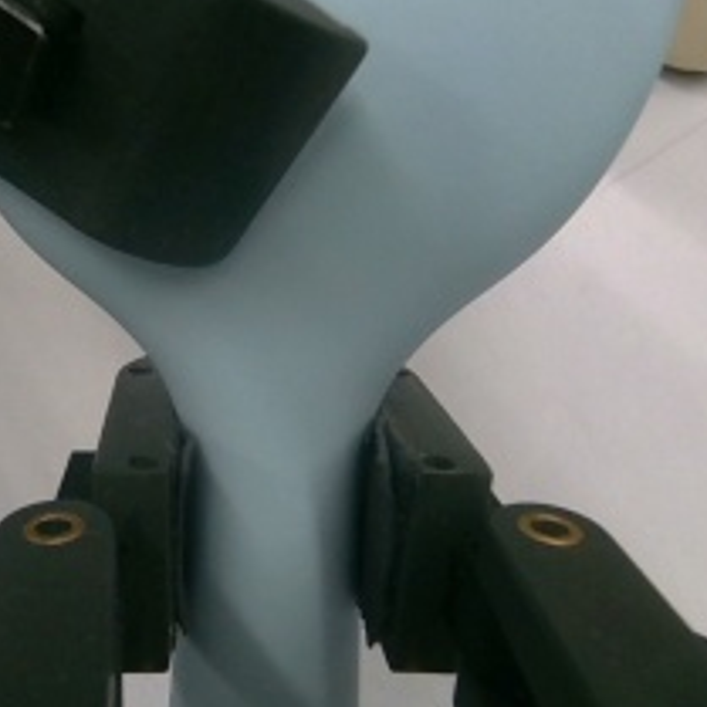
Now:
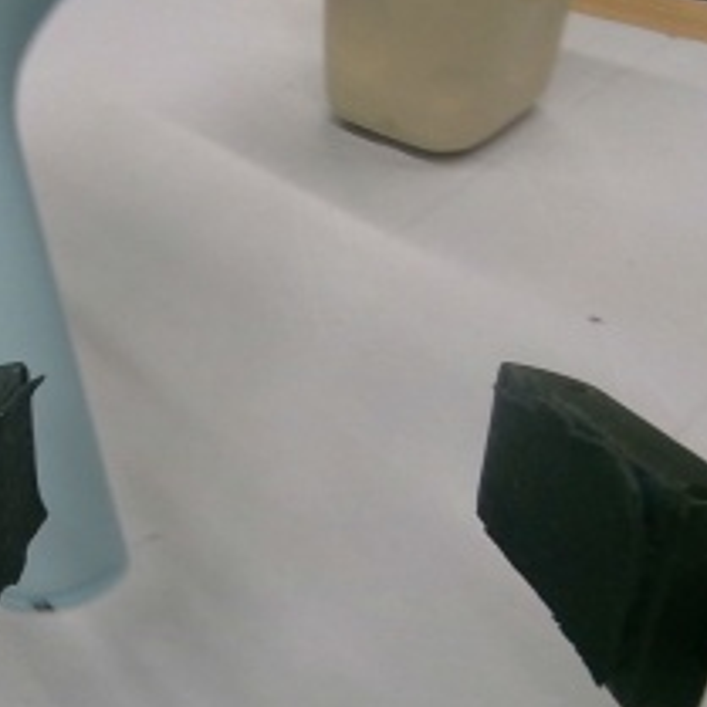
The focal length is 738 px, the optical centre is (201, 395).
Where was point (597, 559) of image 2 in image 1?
on the gripper
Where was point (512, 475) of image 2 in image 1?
on the gripper
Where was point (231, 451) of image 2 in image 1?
hidden
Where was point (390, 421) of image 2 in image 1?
[611, 446]
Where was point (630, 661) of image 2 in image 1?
on the gripper
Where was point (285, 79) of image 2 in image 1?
out of view
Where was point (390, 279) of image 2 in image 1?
[611, 245]
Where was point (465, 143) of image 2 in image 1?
out of view
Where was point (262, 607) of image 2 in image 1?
hidden
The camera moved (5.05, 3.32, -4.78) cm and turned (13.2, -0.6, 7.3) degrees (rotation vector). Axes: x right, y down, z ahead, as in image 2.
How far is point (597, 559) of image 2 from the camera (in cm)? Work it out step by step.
Same point in image 1: it moves with the camera, so can't triangulate
Depth by eye ≈ 7.9 cm
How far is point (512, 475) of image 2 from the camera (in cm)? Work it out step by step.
Same point in image 1: it moves with the camera, so can't triangulate
Depth by eye ≈ 9.6 cm
